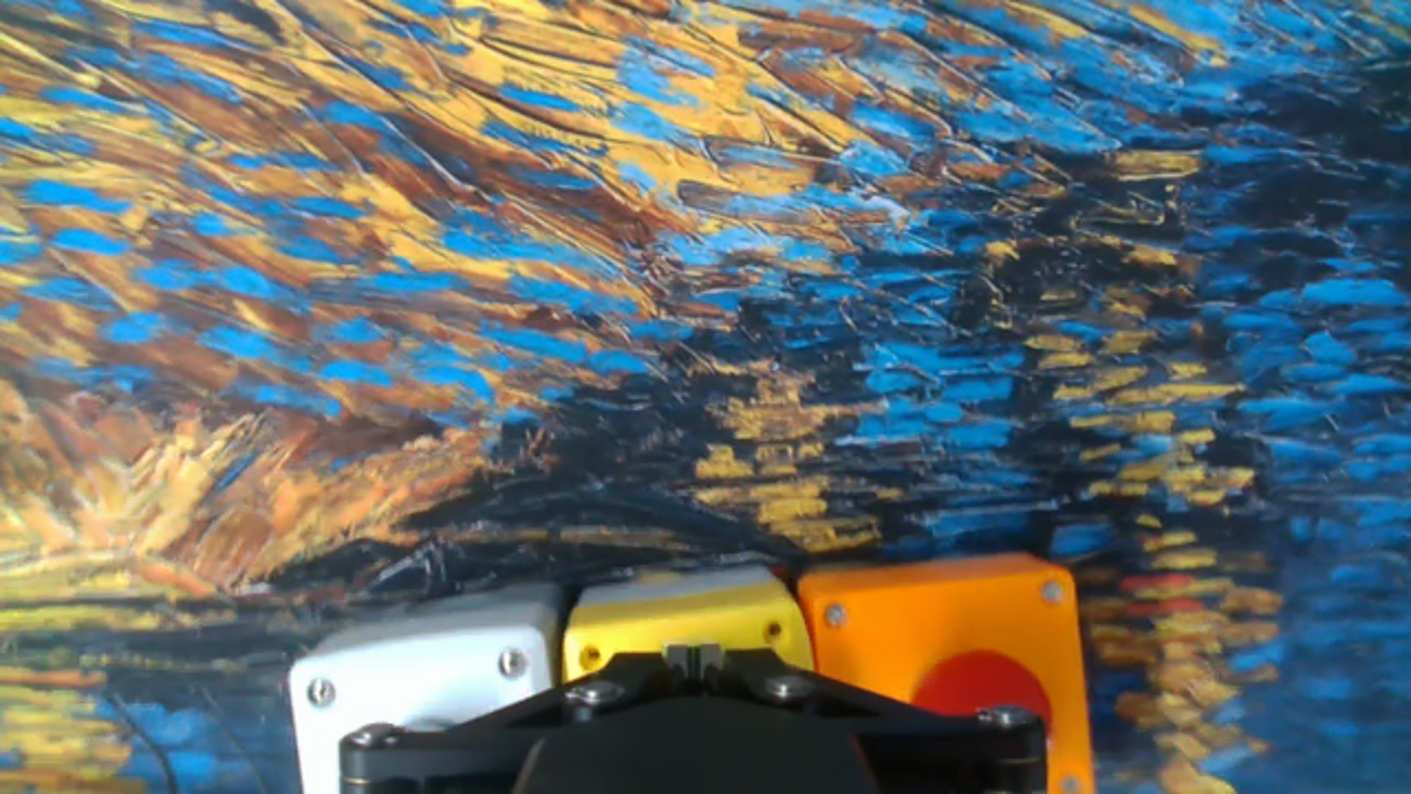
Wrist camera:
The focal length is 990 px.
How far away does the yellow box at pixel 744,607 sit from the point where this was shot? That's 29.4 centimetres.
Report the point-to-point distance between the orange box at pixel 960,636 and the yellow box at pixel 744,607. Straight line: 6.3 centimetres.
